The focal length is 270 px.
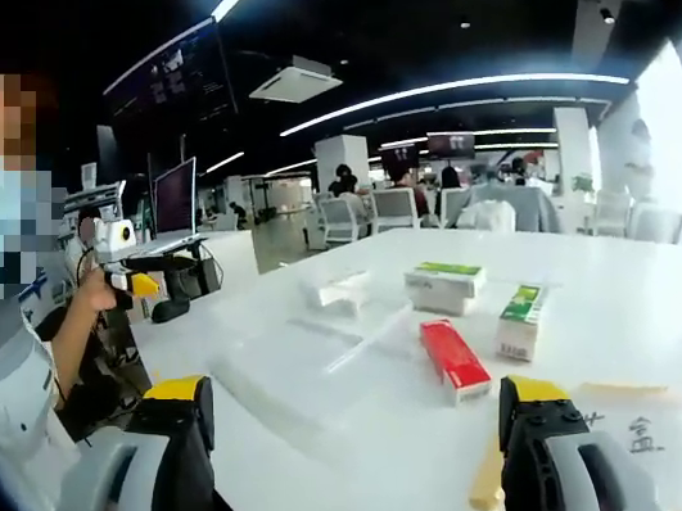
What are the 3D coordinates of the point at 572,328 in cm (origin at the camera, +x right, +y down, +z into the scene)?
(33.3, 10.4, 27.9)

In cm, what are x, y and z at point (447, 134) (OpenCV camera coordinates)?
(131.7, -152.9, 299.2)

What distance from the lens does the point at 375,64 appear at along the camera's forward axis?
3.095 metres

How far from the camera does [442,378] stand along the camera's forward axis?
25.5cm

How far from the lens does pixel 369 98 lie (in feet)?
13.901

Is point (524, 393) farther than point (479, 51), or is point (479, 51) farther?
point (479, 51)

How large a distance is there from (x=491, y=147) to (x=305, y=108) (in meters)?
3.946

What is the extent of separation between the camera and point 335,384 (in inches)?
11.12

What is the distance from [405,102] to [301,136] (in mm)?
2254

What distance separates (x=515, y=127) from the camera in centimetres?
457.3

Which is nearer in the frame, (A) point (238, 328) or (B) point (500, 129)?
(A) point (238, 328)

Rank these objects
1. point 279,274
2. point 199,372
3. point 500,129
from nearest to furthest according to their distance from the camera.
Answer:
point 199,372 < point 279,274 < point 500,129

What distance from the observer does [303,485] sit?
6.07 inches

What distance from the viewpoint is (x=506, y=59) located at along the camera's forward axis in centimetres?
256.5

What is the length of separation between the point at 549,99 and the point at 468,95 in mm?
1853

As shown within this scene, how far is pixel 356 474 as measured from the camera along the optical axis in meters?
0.162

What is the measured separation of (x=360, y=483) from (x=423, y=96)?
5493mm
